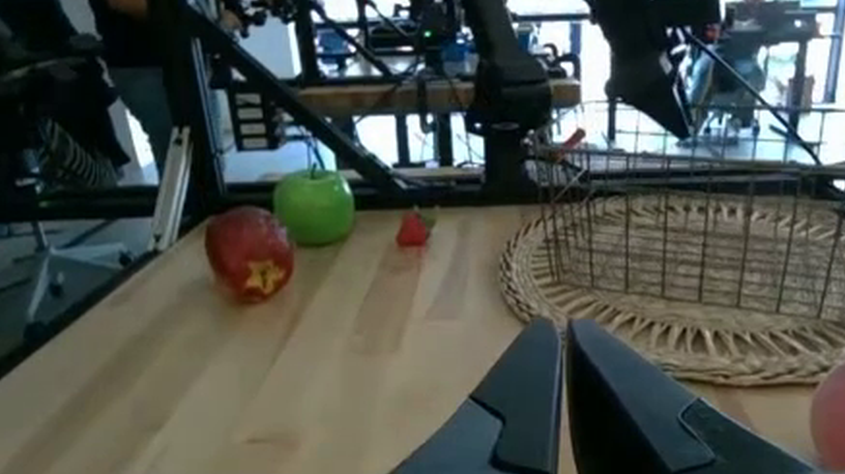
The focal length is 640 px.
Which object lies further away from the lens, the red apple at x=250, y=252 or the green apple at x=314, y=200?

The green apple is more distant.

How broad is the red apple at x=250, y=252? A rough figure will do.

I'd put it at 0.06 metres.

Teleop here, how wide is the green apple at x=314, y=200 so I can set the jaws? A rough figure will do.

My estimate is 0.08 metres.

